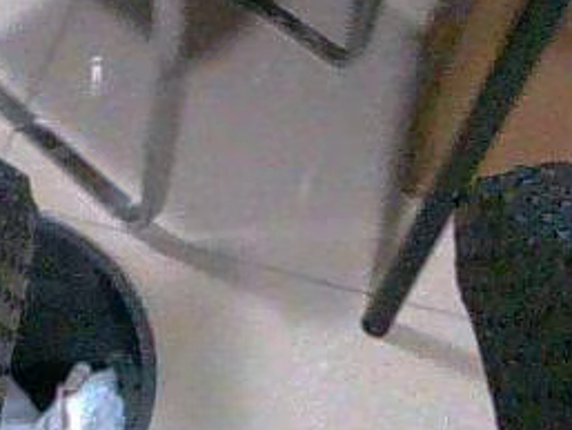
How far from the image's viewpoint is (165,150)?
0.840m

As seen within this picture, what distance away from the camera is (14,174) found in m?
0.092

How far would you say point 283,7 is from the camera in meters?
1.078

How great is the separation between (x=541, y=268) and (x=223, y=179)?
33.94 inches

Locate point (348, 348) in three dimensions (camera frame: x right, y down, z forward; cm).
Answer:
(5.7, 12.3, 87.3)

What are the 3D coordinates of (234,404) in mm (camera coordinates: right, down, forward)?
(-47, 168, 827)

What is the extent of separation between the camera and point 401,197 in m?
0.968

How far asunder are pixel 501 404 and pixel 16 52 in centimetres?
96.3

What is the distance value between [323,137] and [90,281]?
16.11 inches

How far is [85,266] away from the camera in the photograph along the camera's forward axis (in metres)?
0.639

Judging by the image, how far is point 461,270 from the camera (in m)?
0.109

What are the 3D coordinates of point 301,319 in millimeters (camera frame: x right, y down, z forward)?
(13, 98, 879)

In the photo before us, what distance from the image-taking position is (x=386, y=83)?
3.412 ft

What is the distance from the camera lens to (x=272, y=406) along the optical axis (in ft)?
2.728

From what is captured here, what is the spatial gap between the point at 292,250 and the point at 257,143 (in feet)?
0.429

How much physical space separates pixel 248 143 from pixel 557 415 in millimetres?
892

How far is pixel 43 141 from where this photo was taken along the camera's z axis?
3.040 feet

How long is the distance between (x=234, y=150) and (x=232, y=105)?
5.9cm
